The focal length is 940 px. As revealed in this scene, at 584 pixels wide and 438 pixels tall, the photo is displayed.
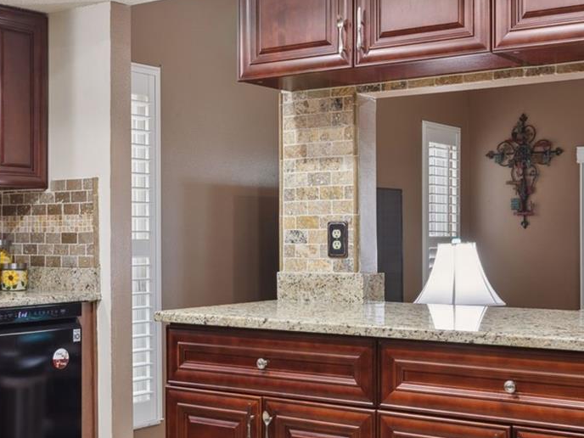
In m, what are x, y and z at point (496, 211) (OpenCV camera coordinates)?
(1.70, -0.06, 7.72)

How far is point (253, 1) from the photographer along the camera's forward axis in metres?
3.26

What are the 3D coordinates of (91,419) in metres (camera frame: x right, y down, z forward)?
(-0.89, 0.90, 4.17)

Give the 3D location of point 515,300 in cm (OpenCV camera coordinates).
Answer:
(183, 66, 759)

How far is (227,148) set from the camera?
17.8 ft

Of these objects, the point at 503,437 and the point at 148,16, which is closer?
the point at 503,437

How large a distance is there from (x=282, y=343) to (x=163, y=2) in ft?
9.02

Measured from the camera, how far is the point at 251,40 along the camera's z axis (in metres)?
3.25

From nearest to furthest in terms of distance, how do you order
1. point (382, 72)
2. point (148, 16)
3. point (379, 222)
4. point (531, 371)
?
point (531, 371) → point (382, 72) → point (148, 16) → point (379, 222)

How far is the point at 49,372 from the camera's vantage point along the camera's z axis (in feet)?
13.0

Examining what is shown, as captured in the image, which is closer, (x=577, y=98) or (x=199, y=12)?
(x=199, y=12)

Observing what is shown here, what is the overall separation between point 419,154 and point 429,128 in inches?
9.6

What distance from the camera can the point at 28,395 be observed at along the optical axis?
3.89 metres

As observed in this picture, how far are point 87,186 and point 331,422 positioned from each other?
2022mm

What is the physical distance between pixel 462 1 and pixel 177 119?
2523mm

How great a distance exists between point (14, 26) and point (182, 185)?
126 cm

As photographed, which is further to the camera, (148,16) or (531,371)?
(148,16)

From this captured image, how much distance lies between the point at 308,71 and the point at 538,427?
1406 mm

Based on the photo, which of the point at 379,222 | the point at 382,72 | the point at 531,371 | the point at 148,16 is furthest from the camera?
the point at 379,222

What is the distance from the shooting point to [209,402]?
2936 mm

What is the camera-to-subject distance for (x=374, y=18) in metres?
2.98

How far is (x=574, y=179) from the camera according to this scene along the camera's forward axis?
733 centimetres

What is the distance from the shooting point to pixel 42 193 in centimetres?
444
